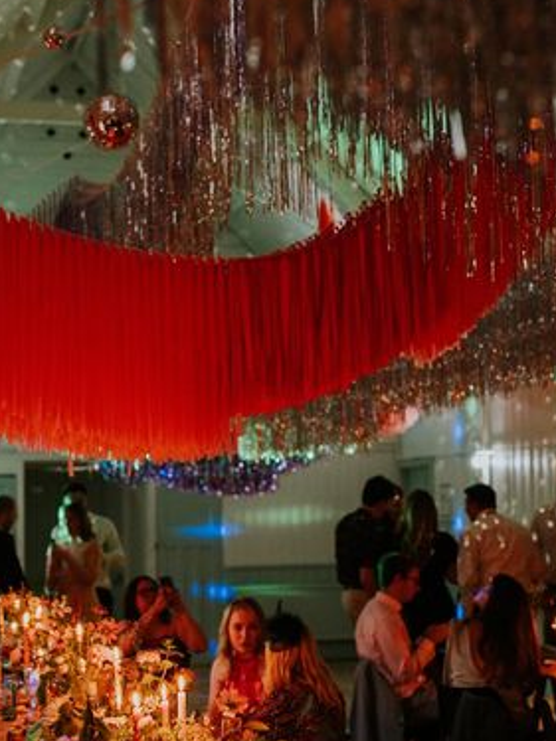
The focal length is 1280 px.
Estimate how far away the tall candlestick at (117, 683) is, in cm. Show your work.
Endpoints: (117, 647), (118, 711)
Actual span ~ 22.6 cm
Apparent span = sqrt((118 - 117)**2 + (711 - 647)**2) = 64 px
Distance from the camera = focal length * actual span / apparent span = 1280 * 22.6 / 64 = 452.0 cm
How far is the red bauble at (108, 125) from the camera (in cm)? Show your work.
Endpoints: (111, 93), (111, 150)
Actual span ~ 23.0 cm
Apparent span = 150 - 93 = 57 px
Distance from the camera = focal length * actual span / apparent span = 1280 * 23.0 / 57 = 516.5 cm
